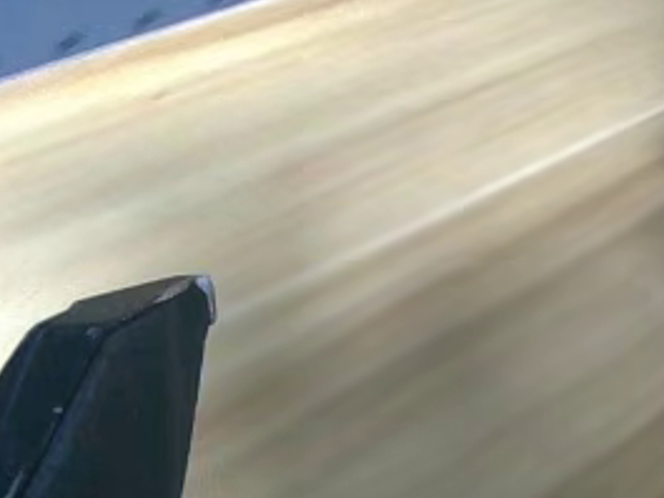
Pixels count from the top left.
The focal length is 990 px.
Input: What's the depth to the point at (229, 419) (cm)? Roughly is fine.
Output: 24 centimeters
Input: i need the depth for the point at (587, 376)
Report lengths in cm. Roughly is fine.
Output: 26 centimeters
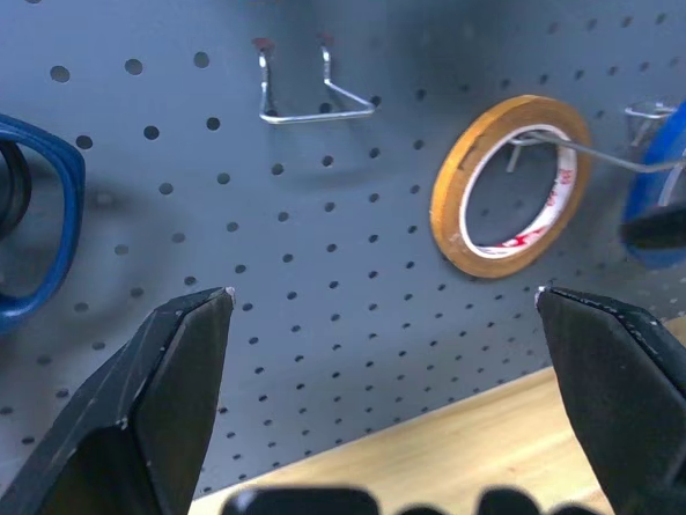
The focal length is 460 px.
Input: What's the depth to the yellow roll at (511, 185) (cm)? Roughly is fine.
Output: 26 centimeters
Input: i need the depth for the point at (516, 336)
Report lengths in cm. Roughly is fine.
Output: 35 centimeters
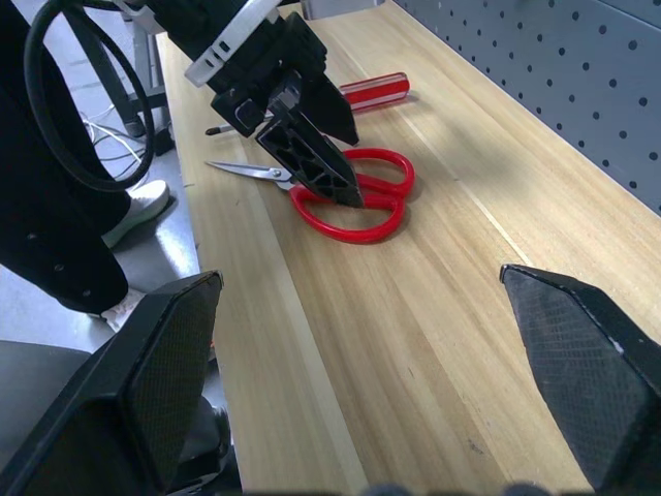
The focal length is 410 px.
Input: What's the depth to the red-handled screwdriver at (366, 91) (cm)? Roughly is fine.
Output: 35 centimeters
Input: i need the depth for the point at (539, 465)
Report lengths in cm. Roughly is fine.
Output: 18 centimeters
